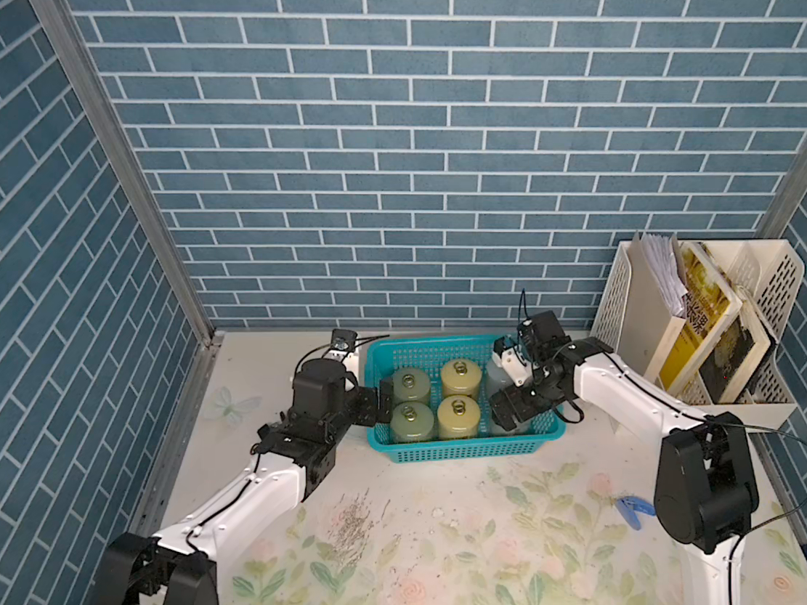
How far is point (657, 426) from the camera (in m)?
0.60
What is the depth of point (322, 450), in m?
0.66
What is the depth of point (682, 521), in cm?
56.9
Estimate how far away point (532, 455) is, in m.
1.01
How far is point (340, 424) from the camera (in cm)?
72.5
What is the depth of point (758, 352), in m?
0.94
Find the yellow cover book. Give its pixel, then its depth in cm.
(712, 300), 94.6 cm
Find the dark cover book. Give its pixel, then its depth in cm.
(743, 342), 95.4 cm
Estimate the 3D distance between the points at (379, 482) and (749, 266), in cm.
80.6
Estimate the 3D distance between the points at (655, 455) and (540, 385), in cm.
28.0
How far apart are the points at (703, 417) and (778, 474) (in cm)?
62.4
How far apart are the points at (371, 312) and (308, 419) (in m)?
0.61
